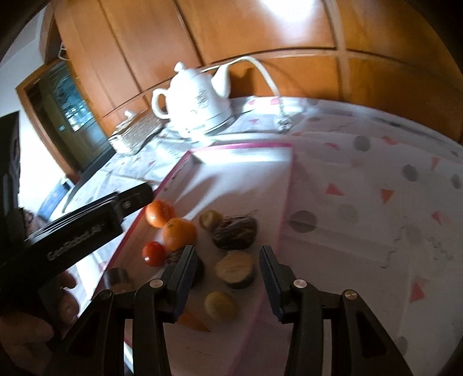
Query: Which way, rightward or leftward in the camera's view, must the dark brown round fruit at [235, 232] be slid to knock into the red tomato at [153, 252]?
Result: leftward
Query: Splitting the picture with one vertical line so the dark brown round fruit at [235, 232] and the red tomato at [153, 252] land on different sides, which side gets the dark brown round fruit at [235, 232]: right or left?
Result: right
